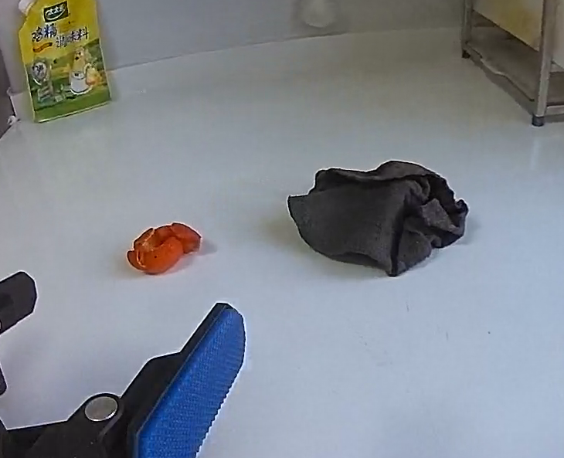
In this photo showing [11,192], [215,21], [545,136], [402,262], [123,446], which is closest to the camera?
[123,446]

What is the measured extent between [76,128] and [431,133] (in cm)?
43.3

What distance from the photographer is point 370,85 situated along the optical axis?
0.524 meters

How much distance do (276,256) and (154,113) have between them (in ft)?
1.044

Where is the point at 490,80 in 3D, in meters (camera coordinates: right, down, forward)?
(0.239, -0.175, 0.499)

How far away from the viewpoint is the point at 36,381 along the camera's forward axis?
0.259 m

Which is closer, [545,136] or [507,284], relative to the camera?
[507,284]

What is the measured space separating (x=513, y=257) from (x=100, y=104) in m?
0.550

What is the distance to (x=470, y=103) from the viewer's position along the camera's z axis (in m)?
0.456

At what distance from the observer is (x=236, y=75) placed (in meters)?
0.602

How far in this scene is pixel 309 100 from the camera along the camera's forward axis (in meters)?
0.511

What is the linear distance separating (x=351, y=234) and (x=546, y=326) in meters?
0.127

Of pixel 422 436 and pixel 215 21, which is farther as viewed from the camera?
pixel 215 21

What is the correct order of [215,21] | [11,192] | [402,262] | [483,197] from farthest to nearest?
[215,21]
[11,192]
[483,197]
[402,262]

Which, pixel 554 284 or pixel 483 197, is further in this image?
pixel 483 197

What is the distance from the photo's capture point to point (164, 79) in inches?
23.85

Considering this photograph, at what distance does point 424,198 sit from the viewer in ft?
0.953

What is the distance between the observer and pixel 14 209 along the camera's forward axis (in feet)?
1.406

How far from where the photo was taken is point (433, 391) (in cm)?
21.6

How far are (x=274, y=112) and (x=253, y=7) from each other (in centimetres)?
16.8

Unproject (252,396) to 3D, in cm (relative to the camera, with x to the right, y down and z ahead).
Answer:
(-1.9, 8.5, 23.4)

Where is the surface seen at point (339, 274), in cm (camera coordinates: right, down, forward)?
(3.5, 2.8, 29.2)

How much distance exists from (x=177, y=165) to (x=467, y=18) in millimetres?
407
